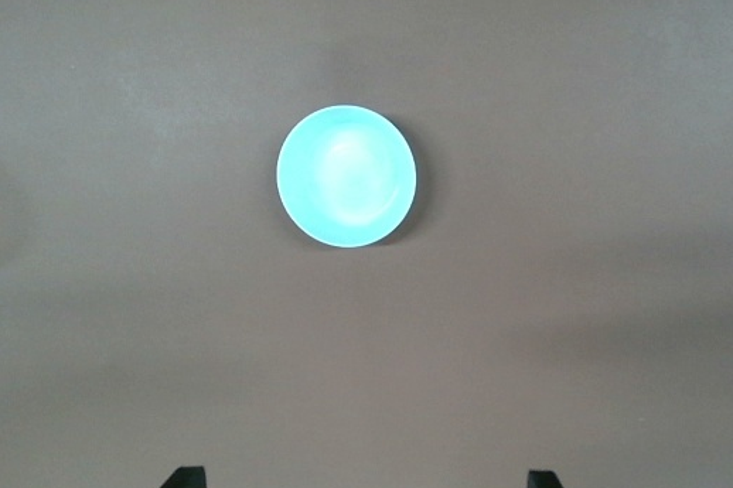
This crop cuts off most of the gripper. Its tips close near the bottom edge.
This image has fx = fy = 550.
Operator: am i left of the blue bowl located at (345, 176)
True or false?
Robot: False
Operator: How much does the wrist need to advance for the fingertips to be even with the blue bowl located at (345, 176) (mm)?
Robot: About 360 millimetres
